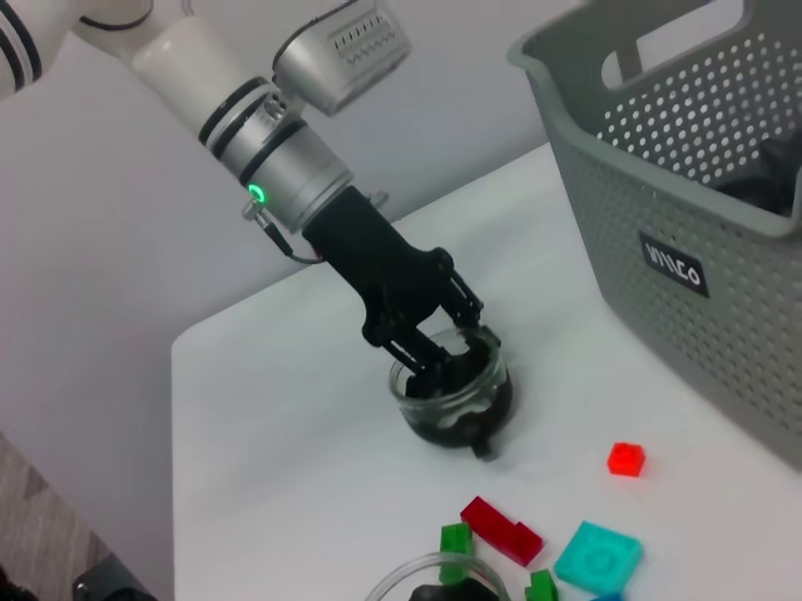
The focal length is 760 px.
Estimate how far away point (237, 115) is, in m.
0.438
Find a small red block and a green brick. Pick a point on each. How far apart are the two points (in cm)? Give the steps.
Small red block: at (628, 457), depth ≈ 41.9 cm
Green brick: at (544, 579), depth ≈ 37.2 cm
Offset in the image plane ≈ 7.4 cm
Depth offset = 41.9 - 37.2 = 4.7 cm
Distance = √(offset in the image plane² + depth offset²) = √(7.4² + 4.7²) = 8.8 cm
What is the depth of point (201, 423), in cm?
64.4
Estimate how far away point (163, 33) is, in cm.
44.1
